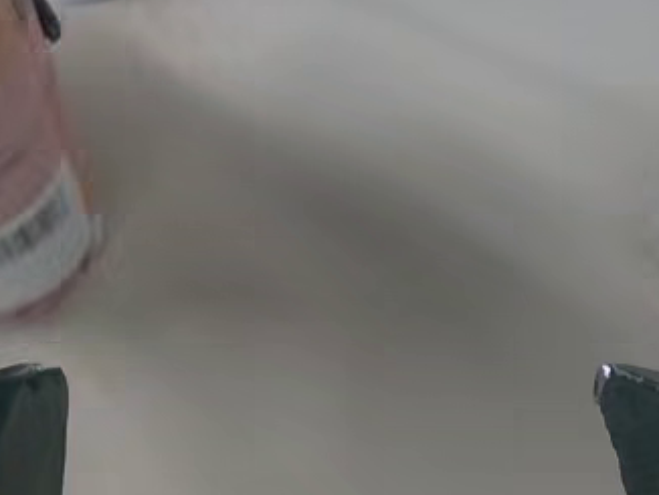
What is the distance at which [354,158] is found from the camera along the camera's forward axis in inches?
8.99

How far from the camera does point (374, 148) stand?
0.230 metres

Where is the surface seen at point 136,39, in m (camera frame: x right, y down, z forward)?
(-0.072, -0.077, 0.294)

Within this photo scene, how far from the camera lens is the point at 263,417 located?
170 millimetres

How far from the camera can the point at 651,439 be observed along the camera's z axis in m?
0.092

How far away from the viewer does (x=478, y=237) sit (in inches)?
7.91

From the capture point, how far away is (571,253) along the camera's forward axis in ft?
0.636

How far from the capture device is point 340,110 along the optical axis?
24.6cm

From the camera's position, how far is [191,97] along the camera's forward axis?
26.4cm

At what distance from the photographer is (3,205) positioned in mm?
183
